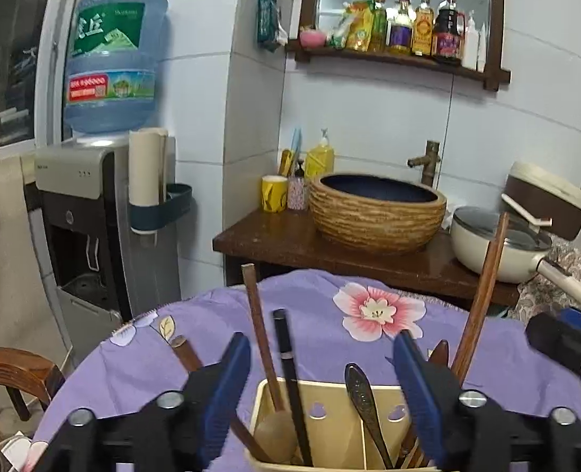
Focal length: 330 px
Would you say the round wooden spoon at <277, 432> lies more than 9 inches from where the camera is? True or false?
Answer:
false
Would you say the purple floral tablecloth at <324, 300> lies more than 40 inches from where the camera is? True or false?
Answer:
false
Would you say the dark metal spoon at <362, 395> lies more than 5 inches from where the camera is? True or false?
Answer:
true
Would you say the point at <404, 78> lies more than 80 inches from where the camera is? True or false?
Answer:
false
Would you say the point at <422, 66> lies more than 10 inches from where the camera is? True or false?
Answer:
true
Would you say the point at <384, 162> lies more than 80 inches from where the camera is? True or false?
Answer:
false
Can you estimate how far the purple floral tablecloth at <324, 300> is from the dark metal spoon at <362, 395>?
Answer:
approx. 14.2 inches
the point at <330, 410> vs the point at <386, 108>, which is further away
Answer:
the point at <386, 108>
